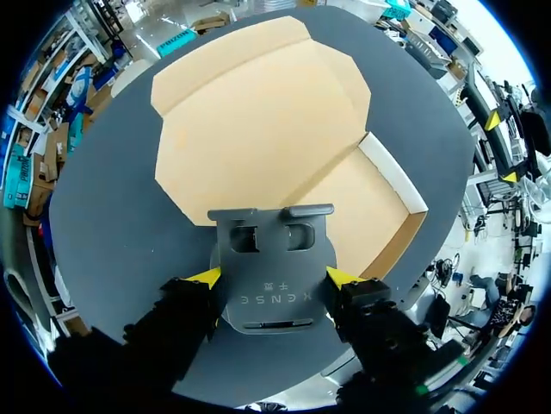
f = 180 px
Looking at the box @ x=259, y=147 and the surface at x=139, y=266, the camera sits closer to the box @ x=259, y=147.
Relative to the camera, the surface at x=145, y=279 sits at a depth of 7.9 inches.
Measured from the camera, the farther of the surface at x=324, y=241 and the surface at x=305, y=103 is the surface at x=305, y=103.
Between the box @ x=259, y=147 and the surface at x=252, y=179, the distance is 1.2 inches.
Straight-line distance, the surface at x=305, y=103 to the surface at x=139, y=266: 12.1 inches.
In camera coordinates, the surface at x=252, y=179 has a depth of 6.5 inches.
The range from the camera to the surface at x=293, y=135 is 6.6 inches.
